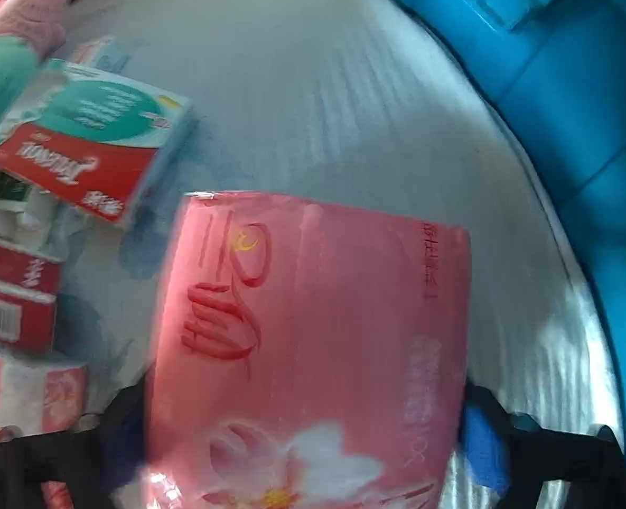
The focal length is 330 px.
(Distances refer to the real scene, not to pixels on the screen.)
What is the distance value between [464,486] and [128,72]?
0.931 feet

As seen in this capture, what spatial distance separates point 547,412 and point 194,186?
19.8cm

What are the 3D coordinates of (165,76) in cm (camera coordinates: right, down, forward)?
(-8.4, -10.4, 15.4)

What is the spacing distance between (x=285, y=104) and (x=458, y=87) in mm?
105

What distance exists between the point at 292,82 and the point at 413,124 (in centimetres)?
6.6

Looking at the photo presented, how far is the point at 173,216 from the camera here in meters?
0.133

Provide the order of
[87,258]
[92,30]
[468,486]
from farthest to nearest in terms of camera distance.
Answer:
[92,30] > [87,258] > [468,486]

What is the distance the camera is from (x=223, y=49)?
0.527 ft

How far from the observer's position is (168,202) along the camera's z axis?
0.442ft

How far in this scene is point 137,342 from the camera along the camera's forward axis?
11.7 centimetres

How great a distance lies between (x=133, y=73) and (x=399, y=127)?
0.522 feet

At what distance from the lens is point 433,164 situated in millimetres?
144

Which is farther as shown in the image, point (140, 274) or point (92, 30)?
point (92, 30)

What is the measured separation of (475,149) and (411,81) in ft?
0.172

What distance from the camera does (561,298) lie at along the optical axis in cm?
12.7

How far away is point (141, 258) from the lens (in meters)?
0.127

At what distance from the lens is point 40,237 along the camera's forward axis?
0.126 meters

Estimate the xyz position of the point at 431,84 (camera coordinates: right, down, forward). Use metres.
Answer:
(0.068, -0.097, 0.159)

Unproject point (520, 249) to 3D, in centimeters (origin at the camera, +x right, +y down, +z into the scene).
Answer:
(10.0, -0.3, 13.5)

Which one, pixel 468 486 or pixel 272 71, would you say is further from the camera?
pixel 272 71

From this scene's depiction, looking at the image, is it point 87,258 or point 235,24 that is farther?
point 235,24

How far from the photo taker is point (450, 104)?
15.6cm

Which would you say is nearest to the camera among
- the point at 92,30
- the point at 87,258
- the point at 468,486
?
the point at 468,486
